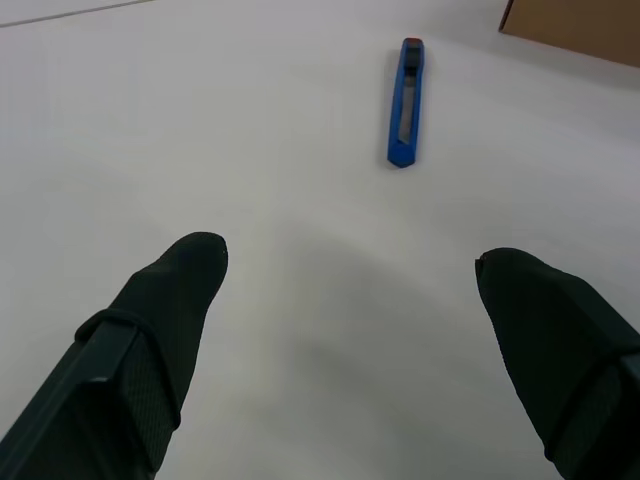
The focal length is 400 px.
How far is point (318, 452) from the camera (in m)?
0.10
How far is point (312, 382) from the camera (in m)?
0.12
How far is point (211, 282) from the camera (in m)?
0.10
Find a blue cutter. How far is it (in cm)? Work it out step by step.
Location: (407, 90)
Edge pixels: (393, 101), (420, 104)
Apparent size = √((420 - 393)² + (104 - 101)²) = 27 px
Physical size ≈ 1.4 cm
Depth = focal length × physical size / apparent size = 400 × 1.4 / 27 = 20.7 cm
